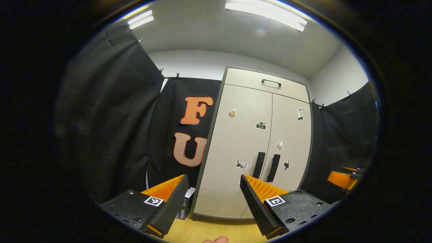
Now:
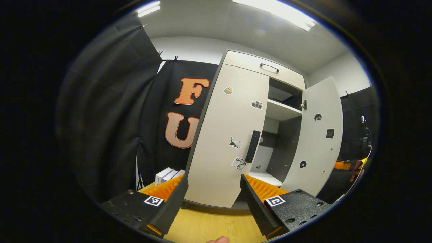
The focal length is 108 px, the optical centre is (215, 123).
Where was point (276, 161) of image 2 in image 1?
hidden
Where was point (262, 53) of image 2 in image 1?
[262, 63]
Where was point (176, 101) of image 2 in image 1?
[182, 121]
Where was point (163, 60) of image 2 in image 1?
[165, 78]
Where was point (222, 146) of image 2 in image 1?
[230, 165]
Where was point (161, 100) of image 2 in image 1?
[167, 120]
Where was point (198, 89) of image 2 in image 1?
[202, 108]
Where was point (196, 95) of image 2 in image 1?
[201, 114]
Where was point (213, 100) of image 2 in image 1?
[218, 123]
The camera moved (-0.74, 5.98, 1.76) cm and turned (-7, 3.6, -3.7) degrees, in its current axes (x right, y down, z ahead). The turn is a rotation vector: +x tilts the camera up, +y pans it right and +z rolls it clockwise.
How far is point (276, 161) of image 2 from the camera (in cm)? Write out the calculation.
Same point in image 1: hidden, so can't triangulate
Depth by eye ≈ 61.6 cm
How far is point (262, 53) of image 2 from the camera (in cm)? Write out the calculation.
Same point in image 1: (262, 63)
Lens distortion: too large to triangulate
Depth by eye ≈ 174.1 cm
